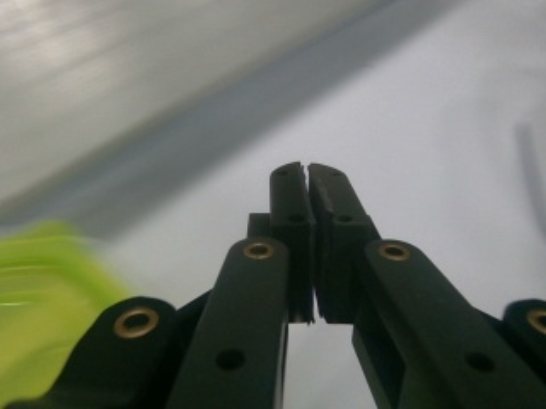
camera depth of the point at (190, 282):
17.5 cm
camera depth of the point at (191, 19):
25.4 cm
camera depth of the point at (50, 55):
22.8 cm
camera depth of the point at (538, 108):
25.2 cm
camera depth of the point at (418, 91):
25.3 cm
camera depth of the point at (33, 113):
20.3 cm
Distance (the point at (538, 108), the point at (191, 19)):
24.7 cm
